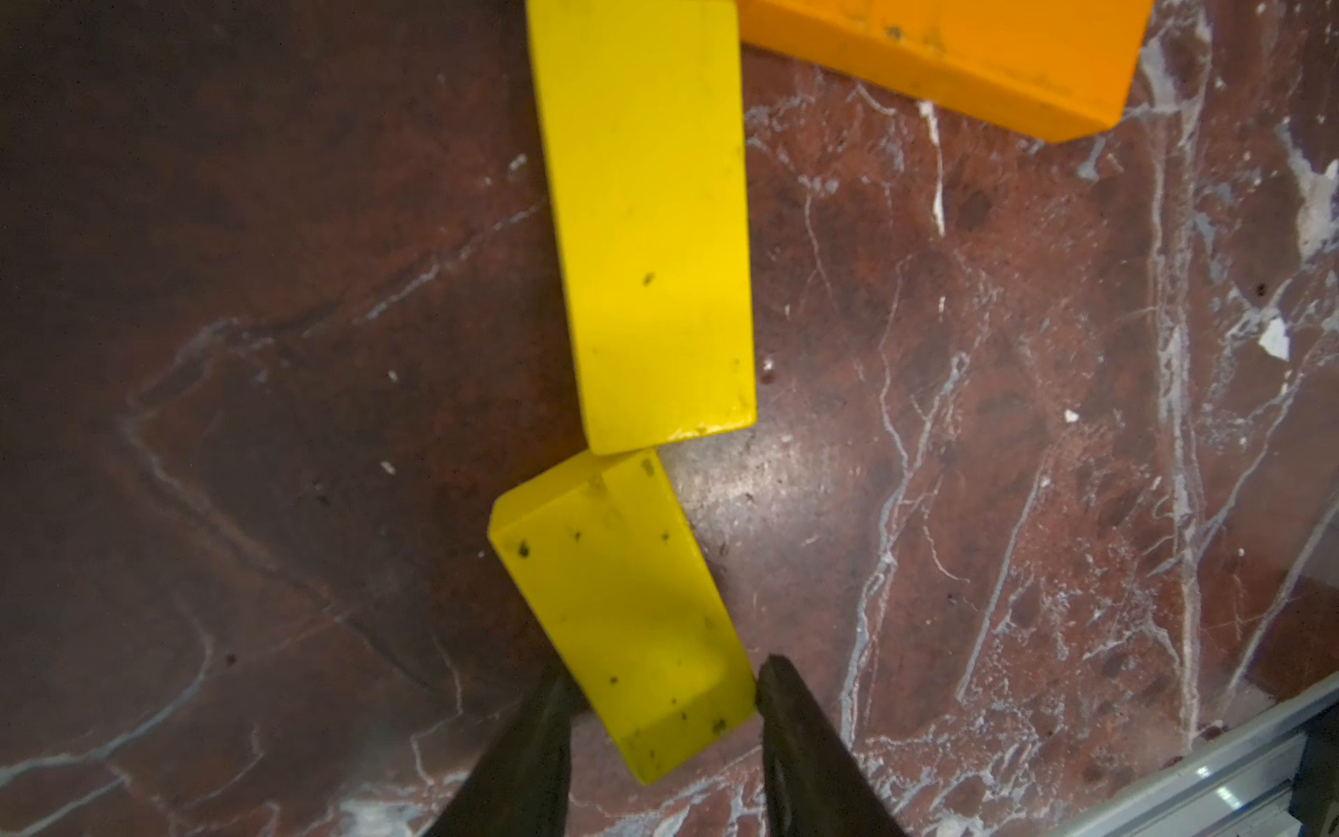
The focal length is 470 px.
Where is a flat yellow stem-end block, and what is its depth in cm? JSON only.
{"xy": [623, 616], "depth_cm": 8.3}
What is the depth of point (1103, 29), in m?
0.09
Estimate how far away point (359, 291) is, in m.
0.08
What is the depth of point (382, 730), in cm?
9.3
